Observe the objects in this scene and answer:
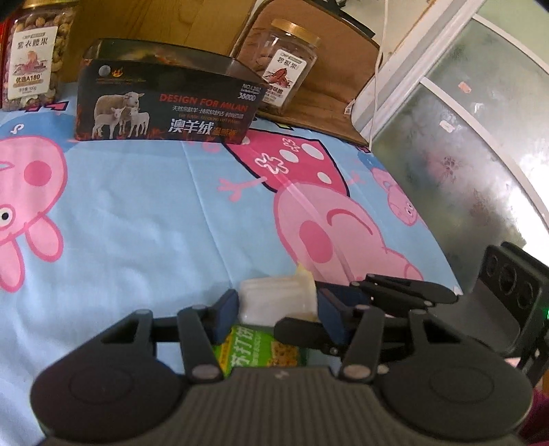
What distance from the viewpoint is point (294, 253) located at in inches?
8.95

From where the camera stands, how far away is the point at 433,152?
0.519m

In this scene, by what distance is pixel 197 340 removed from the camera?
73mm

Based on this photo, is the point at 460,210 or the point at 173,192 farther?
the point at 460,210

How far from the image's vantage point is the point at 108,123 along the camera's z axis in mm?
184

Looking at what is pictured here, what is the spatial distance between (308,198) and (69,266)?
0.817 ft

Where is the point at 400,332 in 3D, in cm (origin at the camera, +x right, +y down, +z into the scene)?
(4.6, 3.7, 8.5)

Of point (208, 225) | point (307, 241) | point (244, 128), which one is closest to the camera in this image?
point (208, 225)

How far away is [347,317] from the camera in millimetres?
97

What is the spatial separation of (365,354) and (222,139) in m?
0.276

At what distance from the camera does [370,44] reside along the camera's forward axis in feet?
1.501

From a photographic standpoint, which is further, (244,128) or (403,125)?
(403,125)

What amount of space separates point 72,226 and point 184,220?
3.52 inches

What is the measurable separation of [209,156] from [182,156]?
0.031 meters

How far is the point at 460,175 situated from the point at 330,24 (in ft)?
1.443

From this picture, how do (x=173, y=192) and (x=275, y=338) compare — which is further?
(x=173, y=192)

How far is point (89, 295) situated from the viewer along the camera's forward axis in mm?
119

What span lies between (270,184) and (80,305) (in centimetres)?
21.6

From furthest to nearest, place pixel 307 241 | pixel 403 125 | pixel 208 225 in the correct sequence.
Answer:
pixel 403 125 > pixel 307 241 > pixel 208 225

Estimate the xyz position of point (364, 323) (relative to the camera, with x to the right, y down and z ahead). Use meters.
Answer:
(0.030, 0.031, 0.083)

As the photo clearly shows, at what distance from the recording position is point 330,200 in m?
0.315

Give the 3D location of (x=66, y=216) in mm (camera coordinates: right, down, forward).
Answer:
(-154, -14, 135)

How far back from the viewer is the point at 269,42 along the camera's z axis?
1.049 feet
